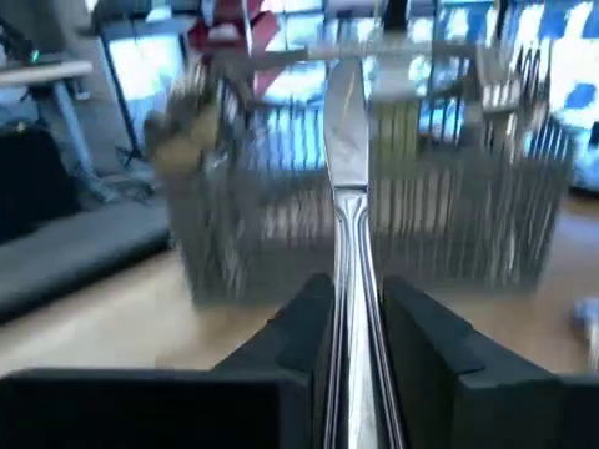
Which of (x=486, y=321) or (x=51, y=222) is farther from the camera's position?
(x=51, y=222)

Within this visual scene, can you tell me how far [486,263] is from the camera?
34.0 centimetres

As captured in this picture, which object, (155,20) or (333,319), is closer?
(333,319)

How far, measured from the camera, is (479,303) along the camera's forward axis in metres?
0.347

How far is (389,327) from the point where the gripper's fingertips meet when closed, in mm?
23

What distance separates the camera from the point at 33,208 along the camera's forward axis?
2.138m

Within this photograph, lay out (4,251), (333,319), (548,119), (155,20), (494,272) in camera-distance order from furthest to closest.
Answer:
(155,20), (4,251), (494,272), (548,119), (333,319)

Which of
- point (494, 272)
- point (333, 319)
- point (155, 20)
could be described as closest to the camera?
point (333, 319)

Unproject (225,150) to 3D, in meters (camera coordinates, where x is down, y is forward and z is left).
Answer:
(-0.054, 0.298, 0.054)

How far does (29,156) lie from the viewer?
2.060 m

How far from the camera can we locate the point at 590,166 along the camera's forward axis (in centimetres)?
51.6

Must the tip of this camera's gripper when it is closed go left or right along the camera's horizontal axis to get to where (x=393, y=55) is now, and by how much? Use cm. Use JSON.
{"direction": "right", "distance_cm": 5.6}

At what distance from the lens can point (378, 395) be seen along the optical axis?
0.254 ft

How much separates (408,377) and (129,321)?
344 millimetres

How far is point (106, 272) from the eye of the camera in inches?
16.76

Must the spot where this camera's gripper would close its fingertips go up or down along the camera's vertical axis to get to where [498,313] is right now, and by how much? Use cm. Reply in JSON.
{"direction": "down", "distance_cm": 5.6}

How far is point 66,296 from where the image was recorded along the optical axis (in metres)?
0.397

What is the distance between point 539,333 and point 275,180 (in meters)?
0.241

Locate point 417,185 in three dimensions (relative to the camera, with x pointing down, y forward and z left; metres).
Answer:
(-0.030, 0.304, -0.090)

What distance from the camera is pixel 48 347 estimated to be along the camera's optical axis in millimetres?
345

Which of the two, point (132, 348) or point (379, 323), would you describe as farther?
point (132, 348)

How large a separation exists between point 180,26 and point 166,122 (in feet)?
8.584

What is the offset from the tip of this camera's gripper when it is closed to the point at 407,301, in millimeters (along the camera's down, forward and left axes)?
(-4, -22, -8)

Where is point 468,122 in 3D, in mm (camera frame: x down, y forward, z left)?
(-74, 289, -123)

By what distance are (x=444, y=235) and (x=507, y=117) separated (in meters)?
0.100

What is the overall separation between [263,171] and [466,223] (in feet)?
0.545

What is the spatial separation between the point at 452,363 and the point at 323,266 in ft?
0.941
